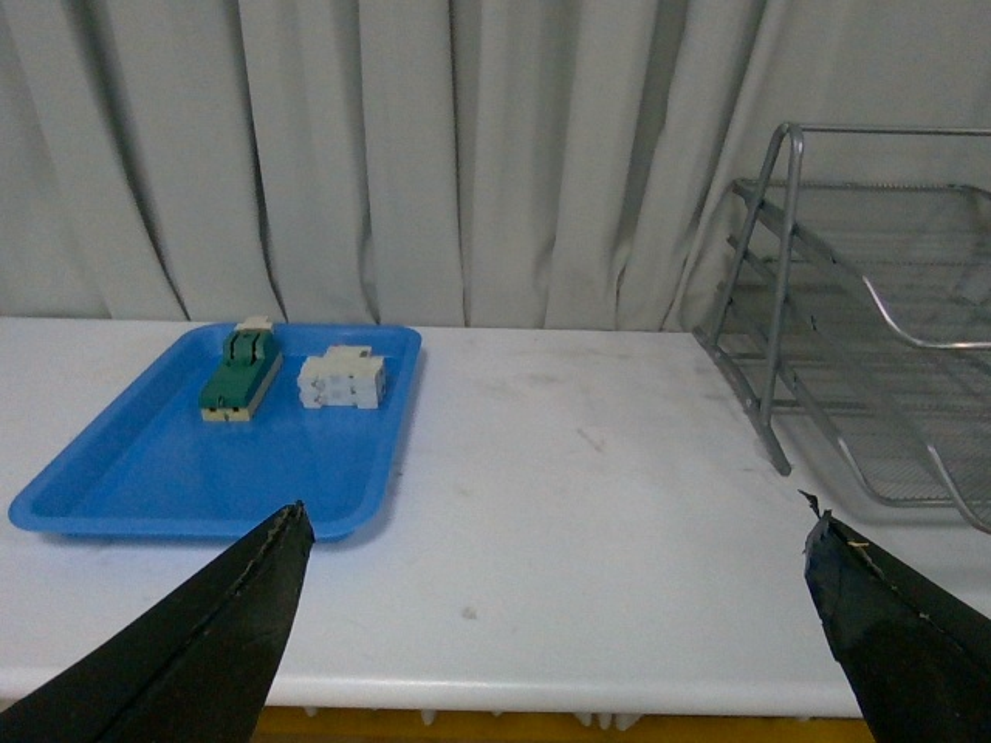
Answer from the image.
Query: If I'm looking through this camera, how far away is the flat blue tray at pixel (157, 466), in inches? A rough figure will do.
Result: About 21 inches from the camera.
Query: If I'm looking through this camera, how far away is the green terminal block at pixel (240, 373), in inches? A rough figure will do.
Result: About 24 inches from the camera.
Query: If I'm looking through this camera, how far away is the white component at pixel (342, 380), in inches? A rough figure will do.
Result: About 23 inches from the camera.
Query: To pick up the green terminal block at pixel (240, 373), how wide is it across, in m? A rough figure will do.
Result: About 0.05 metres across.
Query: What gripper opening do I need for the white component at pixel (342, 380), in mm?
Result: Probably around 82 millimetres.
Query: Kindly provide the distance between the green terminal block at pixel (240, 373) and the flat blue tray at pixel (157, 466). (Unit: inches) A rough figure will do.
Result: Close to 5 inches.
